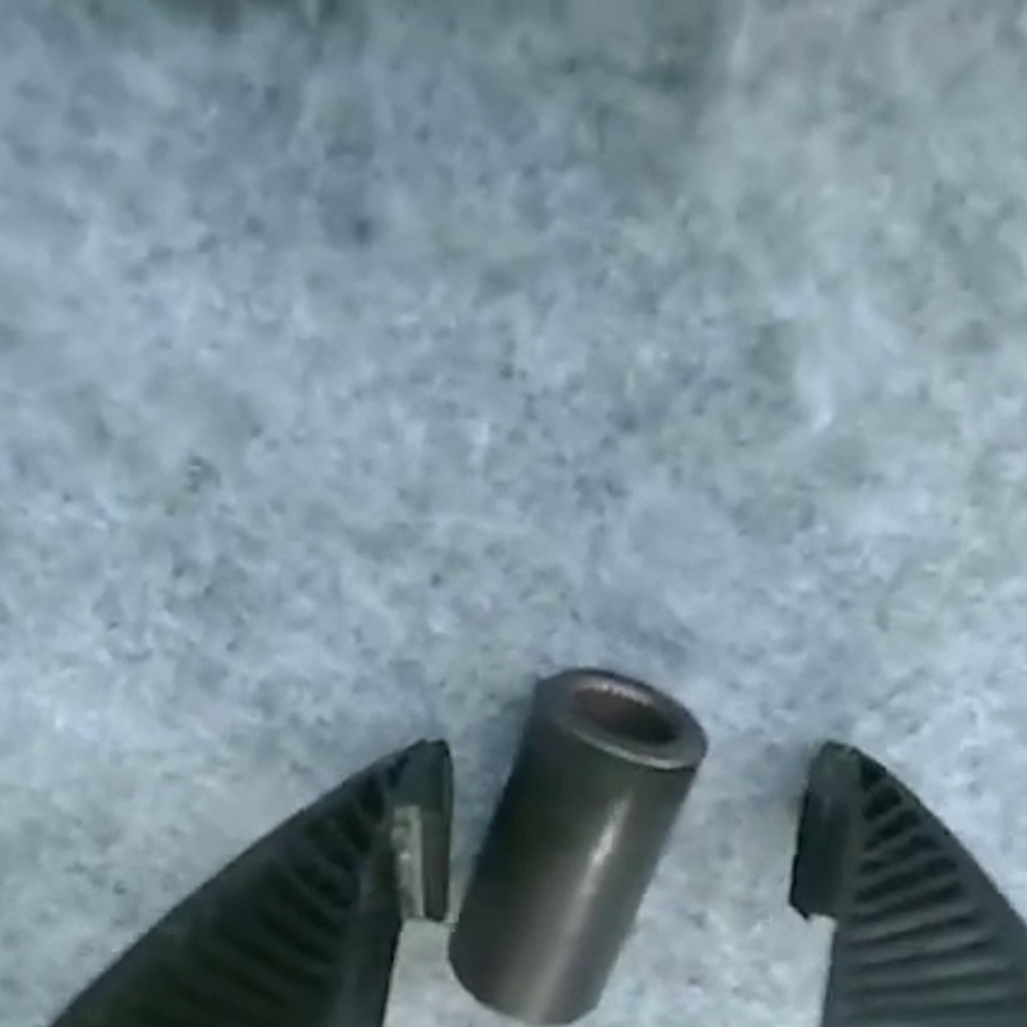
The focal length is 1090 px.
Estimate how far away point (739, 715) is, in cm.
12.0
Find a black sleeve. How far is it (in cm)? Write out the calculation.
Pixel: (576, 850)
Opposite edges: (515, 1019), (635, 680)
Size in the image = sqrt((635 - 515)**2 + (1019 - 680)**2) = 360 px
True size ~ 3.9 cm
Depth = focal length * true size / size in the image = 1090 * 3.9 / 360 = 11.8 cm
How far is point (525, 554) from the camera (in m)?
0.112
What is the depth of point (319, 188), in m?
0.100
